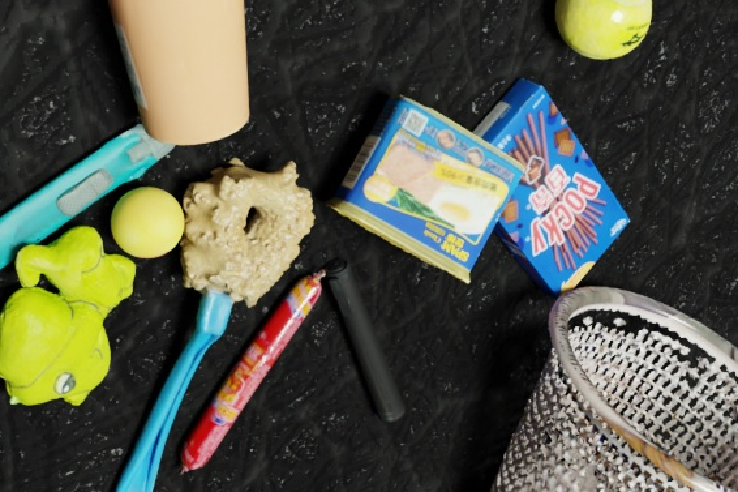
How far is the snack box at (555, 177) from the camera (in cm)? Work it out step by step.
Edge pixels: (491, 108), (593, 266)
Physical size across the view ≈ 13.5 cm
Apparent size = √((593 − 491)² + (266 − 108)²) = 188 px
Focal length ≈ 1200 px
Depth = focal length × physical size ÷ apparent size = 1200 × 13.5 ÷ 188 = 86.2 cm
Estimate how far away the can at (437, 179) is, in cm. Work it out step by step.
Edge pixels: (361, 147), (496, 224)
Physical size across the view ≈ 9.8 cm
Apparent size = √((496 − 361)² + (224 − 147)²) = 155 px
Depth = focal length × physical size ÷ apparent size = 1200 × 9.8 ÷ 155 = 75.9 cm
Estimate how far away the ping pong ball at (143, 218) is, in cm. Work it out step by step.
Edge pixels: (110, 223), (185, 223)
Physical size across the view ≈ 4.2 cm
Apparent size = 185 − 110 = 75 px
Depth = focal length × physical size ÷ apparent size = 1200 × 4.2 ÷ 75 = 67.2 cm
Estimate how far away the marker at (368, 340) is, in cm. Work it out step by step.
Edge pixels: (331, 261), (395, 421)
Physical size across the view ≈ 11.6 cm
Apparent size = √((395 − 331)² + (421 − 261)²) = 172 px
Depth = focal length × physical size ÷ apparent size = 1200 × 11.6 ÷ 172 = 80.9 cm
